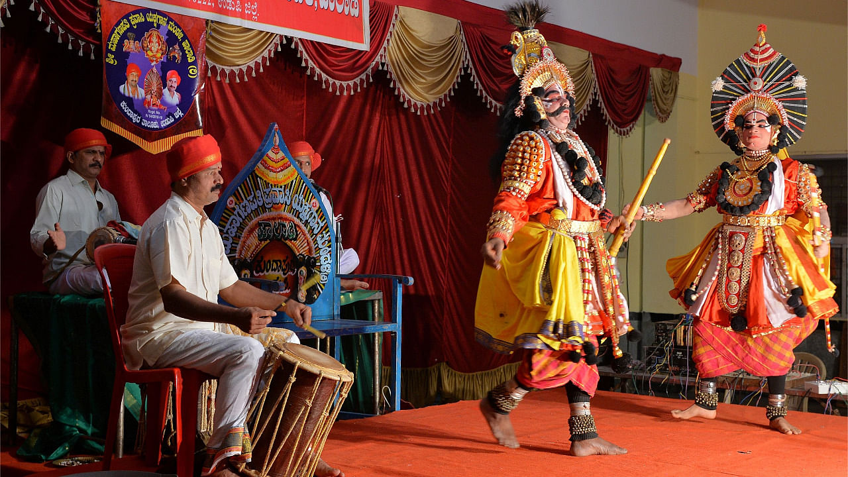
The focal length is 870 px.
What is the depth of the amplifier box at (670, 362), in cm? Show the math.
Edges: (644, 361), (694, 363)
Real size ≈ 35.2 cm
Size in pixels = sqrt((694 - 644)^2 + (363 - 361)^2) = 50 px
Distance = focal length * real size / size in pixels = 870 * 35.2 / 50 = 612.5 cm
